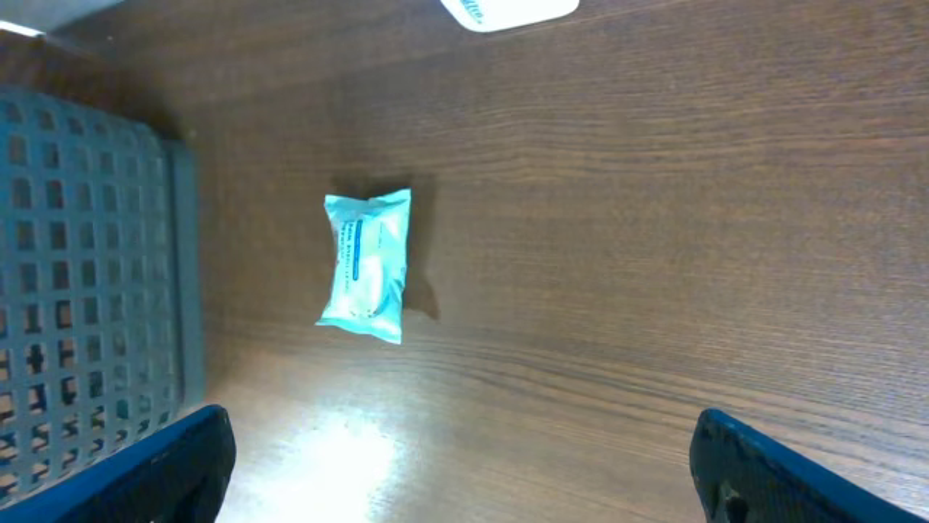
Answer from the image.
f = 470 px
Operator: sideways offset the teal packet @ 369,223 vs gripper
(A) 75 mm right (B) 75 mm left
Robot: (B)
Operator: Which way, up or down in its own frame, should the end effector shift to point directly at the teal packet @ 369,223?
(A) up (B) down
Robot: (B)
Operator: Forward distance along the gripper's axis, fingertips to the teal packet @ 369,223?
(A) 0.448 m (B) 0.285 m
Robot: (B)
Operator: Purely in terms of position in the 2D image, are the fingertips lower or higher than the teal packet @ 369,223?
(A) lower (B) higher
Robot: (A)
